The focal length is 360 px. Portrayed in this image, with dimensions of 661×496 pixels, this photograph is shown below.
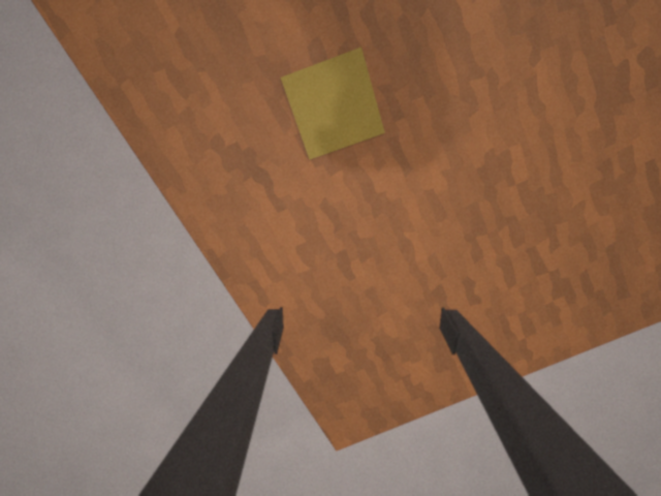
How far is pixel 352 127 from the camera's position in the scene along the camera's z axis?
0.341 metres

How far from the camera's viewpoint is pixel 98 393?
4.585ft

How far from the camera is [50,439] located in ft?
4.823

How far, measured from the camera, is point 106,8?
12.03 inches

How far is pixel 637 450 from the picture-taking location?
1.573 meters

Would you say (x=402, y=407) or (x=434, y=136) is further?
(x=402, y=407)

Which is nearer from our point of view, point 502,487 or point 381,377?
point 381,377

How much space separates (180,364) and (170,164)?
3.973 ft

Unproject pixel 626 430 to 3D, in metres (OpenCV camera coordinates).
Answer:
(1.264, 0.779, 1.532)

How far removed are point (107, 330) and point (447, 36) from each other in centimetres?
142.9

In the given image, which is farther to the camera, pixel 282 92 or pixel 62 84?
pixel 62 84

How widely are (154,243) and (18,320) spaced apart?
0.603m

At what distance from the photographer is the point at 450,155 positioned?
0.354 meters

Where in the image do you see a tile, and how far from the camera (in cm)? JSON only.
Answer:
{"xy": [334, 103], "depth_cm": 33.4}

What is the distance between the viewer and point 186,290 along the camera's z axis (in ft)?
4.130

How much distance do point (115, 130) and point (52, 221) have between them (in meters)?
0.381

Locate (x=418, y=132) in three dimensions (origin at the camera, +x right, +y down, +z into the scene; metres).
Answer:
(0.085, -0.111, 0.346)

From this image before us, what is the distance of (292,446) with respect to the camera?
1.516 meters
